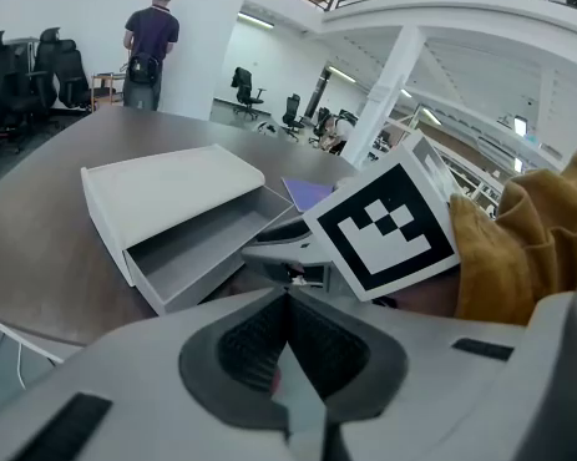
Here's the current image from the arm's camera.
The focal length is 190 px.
> what is distance between the point at 357,42 and the point at 120,269
(Unit: meters) Just the number.
5.59
> depth from camera for the point at 236,79
(Unit: meters) Just the number.
3.65
> How far does the point at 258,39 lie from the point of view of this shot? (Unit: meters) Just the number.
3.27
> What's the range from the camera to the point at 340,46? (Unit: meters) Just the number.
3.60
> Tell which is farther away: the point at 357,42 or the point at 120,269.
point at 357,42
> Tell me the distance between the camera and the point at 212,79. (Unit: meters) Just the number.
1.91
> In this picture, how far from the camera is the point at 358,203? (Unit: meters) Just the number.
0.09
